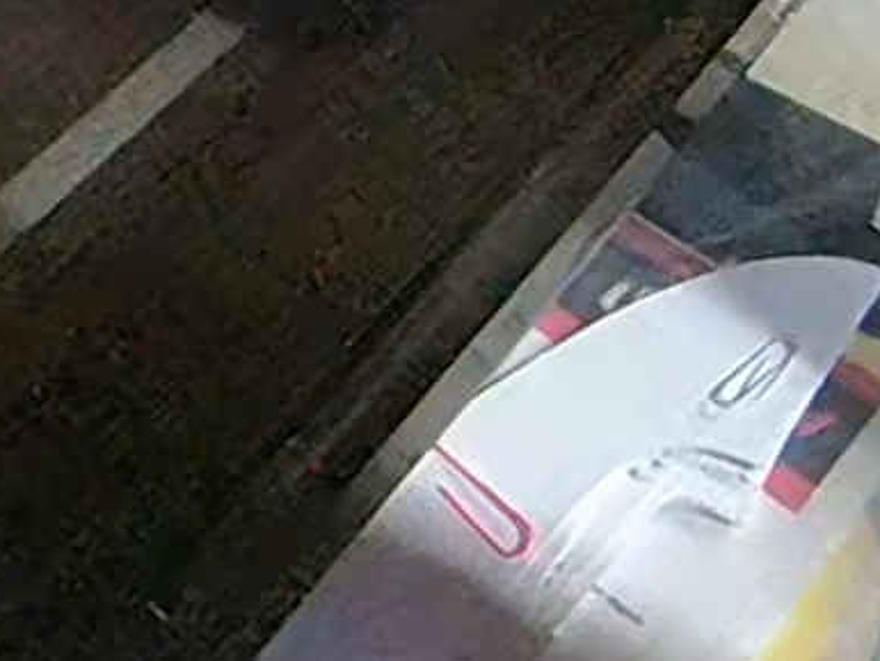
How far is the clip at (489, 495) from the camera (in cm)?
36.9
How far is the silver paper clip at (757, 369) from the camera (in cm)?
38.9
